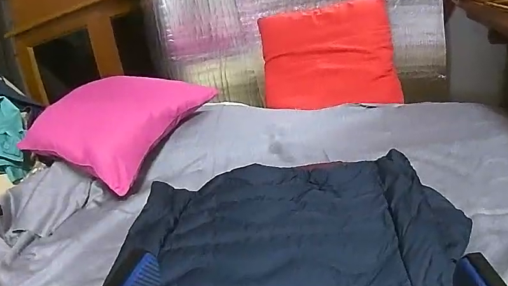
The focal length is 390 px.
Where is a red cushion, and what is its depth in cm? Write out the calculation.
Position in the image: (326, 57)
Opposite edges: (265, 73), (392, 48)
Size in the image = √((392 - 265)² + (73 - 48)²) = 129 px
Physical size ≈ 39.0 cm
Depth = focal length × physical size / size in the image = 390 × 39.0 / 129 = 117.9 cm
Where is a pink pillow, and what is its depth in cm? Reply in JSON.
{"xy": [103, 128], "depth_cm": 79.5}
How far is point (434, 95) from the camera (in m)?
1.30
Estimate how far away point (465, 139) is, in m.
0.79
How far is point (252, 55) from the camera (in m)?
1.31
